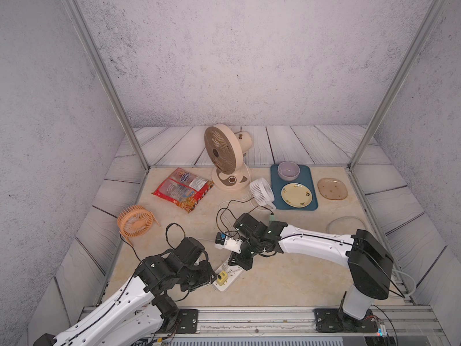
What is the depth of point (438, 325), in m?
0.74
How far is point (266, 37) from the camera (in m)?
0.80
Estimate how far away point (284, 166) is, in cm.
115.7
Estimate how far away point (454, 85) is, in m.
0.68
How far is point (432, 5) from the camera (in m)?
0.72
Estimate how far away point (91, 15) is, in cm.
74.0
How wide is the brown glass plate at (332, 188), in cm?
14.6
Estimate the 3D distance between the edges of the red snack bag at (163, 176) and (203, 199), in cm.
25.2
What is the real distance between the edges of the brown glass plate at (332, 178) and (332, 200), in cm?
12.2
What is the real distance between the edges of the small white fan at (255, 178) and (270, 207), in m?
0.15
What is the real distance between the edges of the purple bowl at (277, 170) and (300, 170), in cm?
11.9
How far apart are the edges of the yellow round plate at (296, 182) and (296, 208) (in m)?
0.15
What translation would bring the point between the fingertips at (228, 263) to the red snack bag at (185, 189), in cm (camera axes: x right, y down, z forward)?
-22.4, -25.6, 29.0
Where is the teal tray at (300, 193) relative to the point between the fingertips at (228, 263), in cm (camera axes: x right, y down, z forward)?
35.0, -23.5, 31.2
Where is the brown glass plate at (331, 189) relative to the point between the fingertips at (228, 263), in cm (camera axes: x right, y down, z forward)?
52.2, -25.8, 34.6
